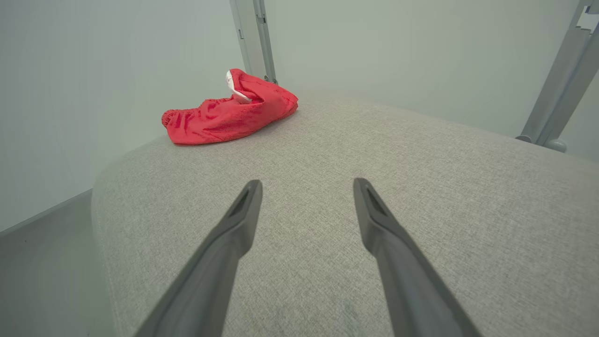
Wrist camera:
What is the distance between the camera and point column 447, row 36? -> 55.3 centimeters
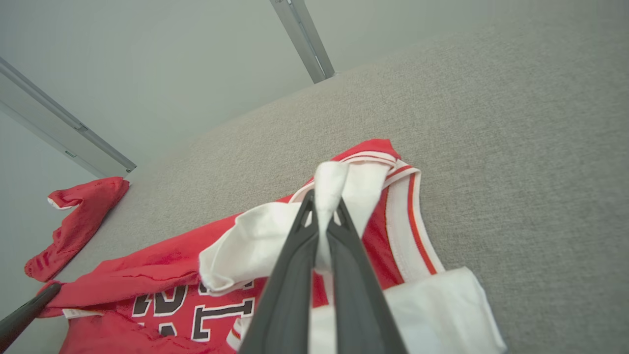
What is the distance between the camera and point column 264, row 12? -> 61.9 centimeters
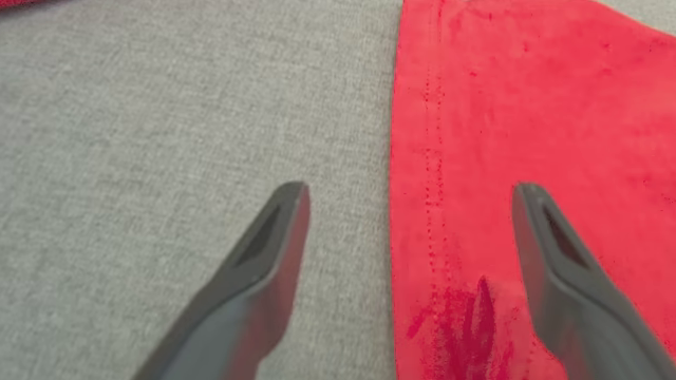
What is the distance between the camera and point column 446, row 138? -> 16.9 centimeters
